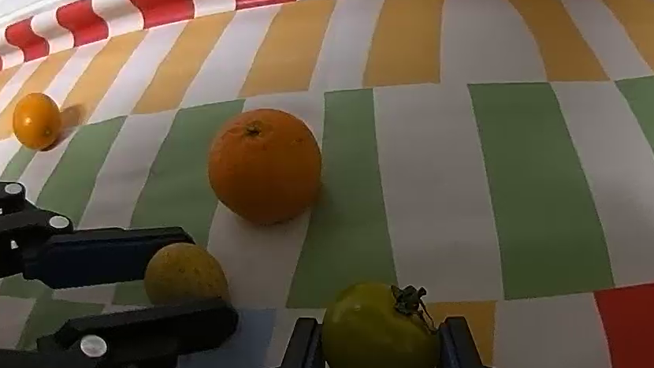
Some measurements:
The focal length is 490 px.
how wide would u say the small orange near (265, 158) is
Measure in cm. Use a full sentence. A gripper closing on the small orange near (265, 158) needs an opening of about 4.0 cm.
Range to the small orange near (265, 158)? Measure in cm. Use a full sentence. The z-distance from the camera to the small orange near (265, 158) is 15.6 cm.
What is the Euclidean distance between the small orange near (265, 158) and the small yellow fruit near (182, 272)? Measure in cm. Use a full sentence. A straight line from the small orange near (265, 158) to the small yellow fruit near (182, 272) would be 4.6 cm long.
